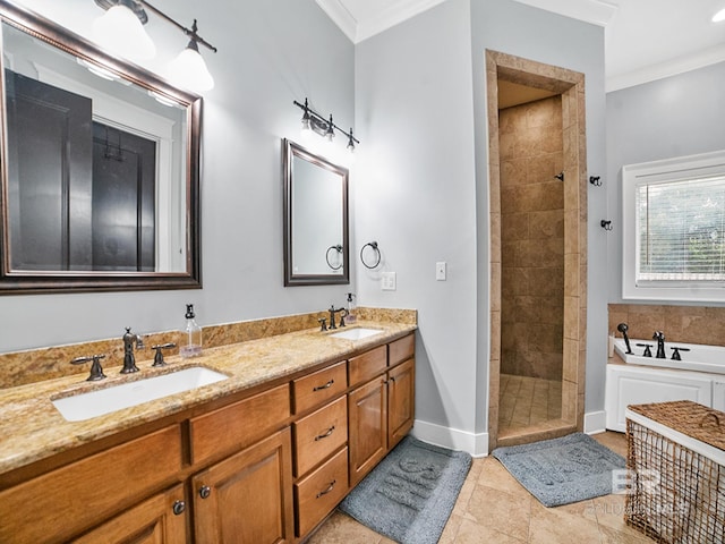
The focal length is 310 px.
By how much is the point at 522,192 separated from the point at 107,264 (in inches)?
140

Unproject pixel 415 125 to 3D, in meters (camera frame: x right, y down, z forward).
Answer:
(0.38, -1.06, 2.24)

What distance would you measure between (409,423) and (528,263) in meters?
2.19

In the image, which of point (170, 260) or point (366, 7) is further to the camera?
point (366, 7)

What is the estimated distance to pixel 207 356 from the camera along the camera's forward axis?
1349mm

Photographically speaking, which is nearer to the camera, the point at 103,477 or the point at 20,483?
the point at 20,483

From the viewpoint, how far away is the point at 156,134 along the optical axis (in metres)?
1.33

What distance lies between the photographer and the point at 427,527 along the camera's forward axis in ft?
4.77

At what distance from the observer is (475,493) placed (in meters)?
1.71

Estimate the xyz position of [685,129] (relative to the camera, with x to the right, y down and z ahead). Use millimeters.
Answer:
(2812, -1236, 2705)

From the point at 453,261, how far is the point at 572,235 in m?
0.96

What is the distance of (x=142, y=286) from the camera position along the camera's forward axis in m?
1.25

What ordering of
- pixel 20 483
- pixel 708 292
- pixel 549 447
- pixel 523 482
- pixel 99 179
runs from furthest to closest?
pixel 708 292
pixel 549 447
pixel 523 482
pixel 99 179
pixel 20 483

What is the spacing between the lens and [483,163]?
6.73 ft

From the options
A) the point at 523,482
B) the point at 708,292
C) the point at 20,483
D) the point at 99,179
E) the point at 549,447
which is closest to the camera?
the point at 20,483

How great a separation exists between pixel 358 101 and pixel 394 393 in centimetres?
222

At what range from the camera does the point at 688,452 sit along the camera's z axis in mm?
1290

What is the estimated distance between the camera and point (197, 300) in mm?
1438

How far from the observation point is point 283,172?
188 cm

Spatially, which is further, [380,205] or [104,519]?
[380,205]

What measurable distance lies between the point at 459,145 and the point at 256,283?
5.14 feet

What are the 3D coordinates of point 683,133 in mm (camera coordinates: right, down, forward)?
(2798, -1209, 2711)

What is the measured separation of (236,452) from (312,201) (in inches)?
59.6
